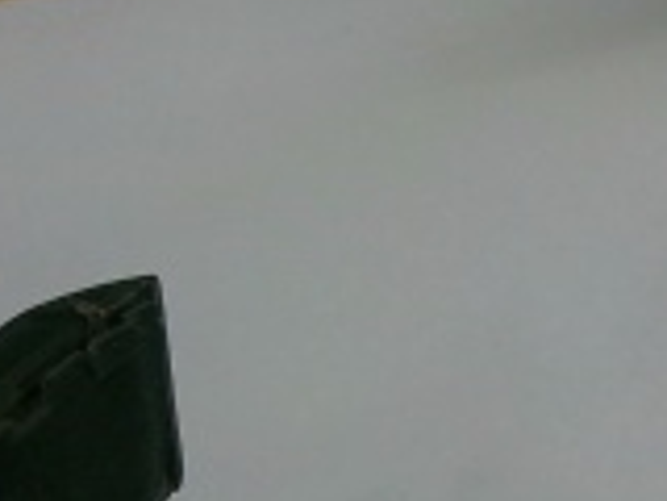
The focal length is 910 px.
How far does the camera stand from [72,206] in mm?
279

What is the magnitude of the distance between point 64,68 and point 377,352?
182 millimetres

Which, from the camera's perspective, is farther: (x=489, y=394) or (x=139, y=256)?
(x=139, y=256)

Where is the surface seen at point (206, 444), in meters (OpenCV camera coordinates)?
(-0.026, 0.042, 0.206)

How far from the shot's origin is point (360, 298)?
0.767ft

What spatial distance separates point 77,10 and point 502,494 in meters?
0.27

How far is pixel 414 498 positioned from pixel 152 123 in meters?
0.17

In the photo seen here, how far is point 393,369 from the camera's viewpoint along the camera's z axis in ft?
0.70

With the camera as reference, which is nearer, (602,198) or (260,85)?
(602,198)

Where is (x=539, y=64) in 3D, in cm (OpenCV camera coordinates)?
(7.2, -6.5, 31.0)

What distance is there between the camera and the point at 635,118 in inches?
10.97

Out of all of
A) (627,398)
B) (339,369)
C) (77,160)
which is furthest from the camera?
(77,160)

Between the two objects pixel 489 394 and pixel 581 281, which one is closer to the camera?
pixel 489 394

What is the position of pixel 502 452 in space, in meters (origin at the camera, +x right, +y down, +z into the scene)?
(0.036, 0.044, 0.191)

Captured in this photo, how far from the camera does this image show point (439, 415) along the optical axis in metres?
0.20

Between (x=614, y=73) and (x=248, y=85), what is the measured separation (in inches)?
4.89

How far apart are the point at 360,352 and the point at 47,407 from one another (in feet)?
0.48

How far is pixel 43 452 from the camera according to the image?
0.08m

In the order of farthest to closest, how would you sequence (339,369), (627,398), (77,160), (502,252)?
(77,160) > (502,252) > (339,369) > (627,398)

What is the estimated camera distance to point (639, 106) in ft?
0.93

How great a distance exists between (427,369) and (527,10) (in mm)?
182

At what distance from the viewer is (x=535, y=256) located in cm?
23.6

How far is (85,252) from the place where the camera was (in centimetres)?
26.3
